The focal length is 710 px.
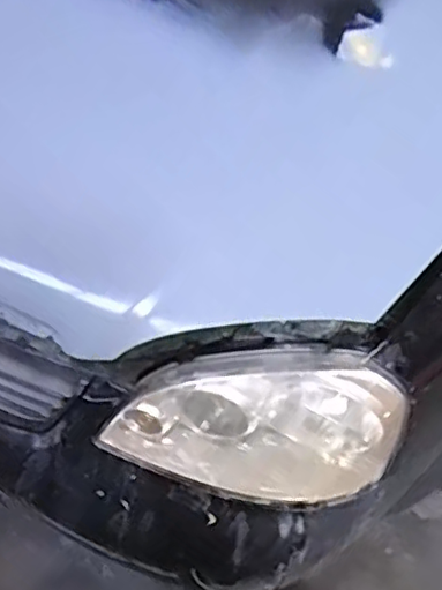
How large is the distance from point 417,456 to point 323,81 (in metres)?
0.555

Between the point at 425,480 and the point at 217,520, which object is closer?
the point at 217,520

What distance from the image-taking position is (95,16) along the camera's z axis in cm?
128.1

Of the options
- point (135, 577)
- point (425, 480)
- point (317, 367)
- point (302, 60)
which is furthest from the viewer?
point (135, 577)

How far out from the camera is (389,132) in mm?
1136

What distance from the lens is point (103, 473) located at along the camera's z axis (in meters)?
1.030

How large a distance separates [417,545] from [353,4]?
109.4cm

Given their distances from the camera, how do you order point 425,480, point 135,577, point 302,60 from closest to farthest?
point 302,60 → point 425,480 → point 135,577

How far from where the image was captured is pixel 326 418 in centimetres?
93.3

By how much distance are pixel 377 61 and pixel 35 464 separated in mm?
764

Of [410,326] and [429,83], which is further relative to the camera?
[429,83]

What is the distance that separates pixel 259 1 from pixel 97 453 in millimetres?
687

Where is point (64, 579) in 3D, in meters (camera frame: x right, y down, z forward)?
(-0.342, 0.620, 1.460)

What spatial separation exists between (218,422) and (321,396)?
0.480 ft

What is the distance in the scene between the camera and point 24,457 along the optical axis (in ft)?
3.497

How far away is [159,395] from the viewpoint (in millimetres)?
967

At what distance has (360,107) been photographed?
1.083 meters

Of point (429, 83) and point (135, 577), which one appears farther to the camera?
point (135, 577)

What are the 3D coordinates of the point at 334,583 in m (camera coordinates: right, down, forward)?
(0.249, 0.634, 1.492)

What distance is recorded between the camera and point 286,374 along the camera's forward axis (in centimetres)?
92.2

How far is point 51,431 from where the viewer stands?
103.0cm

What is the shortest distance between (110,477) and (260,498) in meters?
0.229

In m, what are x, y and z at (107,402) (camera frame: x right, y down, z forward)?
(-0.160, 0.153, 0.977)
